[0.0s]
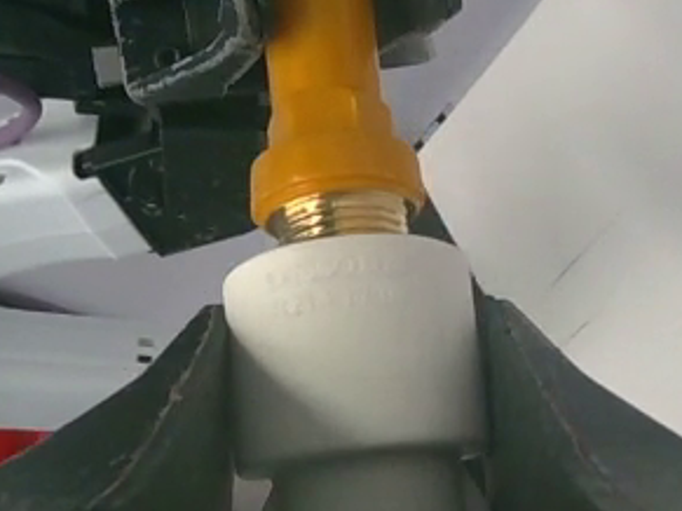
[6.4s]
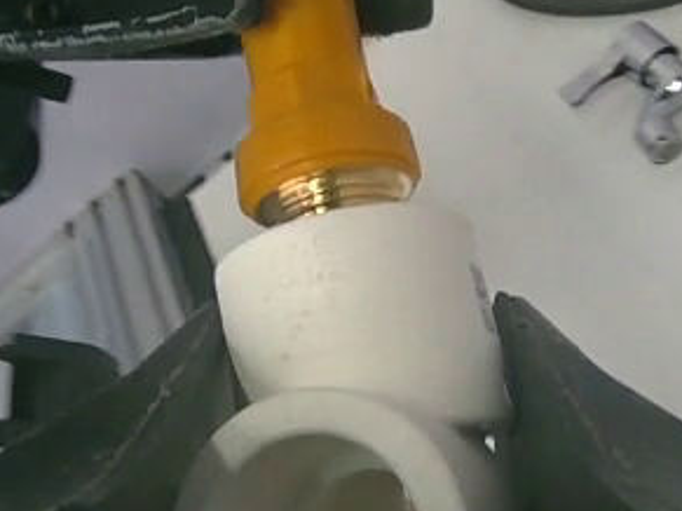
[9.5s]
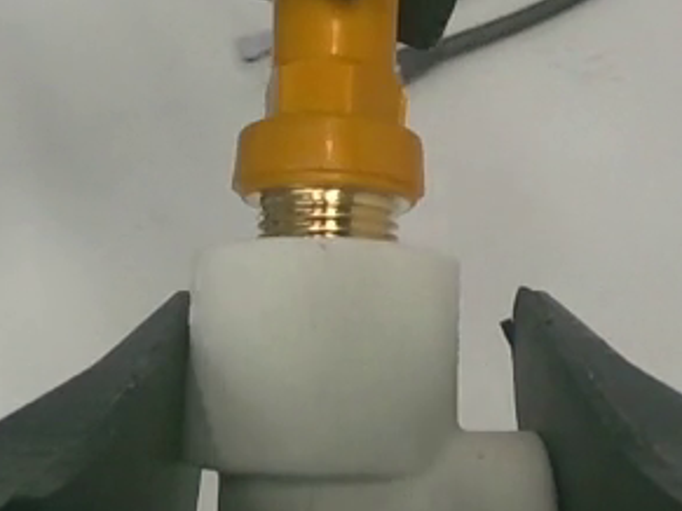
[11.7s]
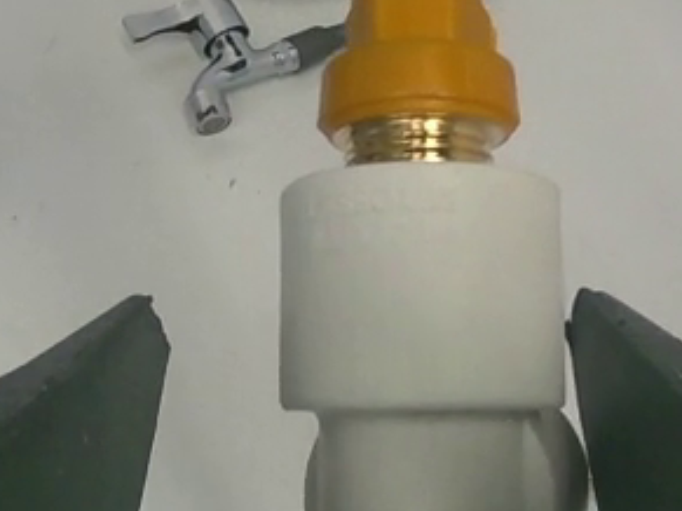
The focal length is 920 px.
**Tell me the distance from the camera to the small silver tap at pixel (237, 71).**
50.5 centimeters.

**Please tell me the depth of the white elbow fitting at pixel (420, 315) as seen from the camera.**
10.3 centimeters.

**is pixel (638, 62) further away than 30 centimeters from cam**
Yes.

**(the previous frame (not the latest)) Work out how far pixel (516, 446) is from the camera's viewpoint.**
11.7 centimeters.

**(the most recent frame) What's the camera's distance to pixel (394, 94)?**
11.0 centimeters.

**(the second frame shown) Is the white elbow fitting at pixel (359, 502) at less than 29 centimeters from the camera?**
Yes.

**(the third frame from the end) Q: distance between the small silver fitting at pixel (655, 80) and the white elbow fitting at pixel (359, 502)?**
44.1 centimeters.

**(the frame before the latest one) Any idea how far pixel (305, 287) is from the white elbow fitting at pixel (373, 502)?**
2.7 centimeters.

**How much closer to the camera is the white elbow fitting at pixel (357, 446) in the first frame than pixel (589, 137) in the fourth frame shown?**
44.8 centimeters.

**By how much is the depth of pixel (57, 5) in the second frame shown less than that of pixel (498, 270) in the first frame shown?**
42.9 centimeters.

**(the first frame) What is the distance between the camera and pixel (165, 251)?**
36.0 centimeters.

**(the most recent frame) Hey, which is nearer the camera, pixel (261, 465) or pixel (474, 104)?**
Pixel (474, 104).

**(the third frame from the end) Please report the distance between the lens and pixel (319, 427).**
10.7 centimeters.

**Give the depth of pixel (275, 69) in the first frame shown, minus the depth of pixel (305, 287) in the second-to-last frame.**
3.1 centimeters.

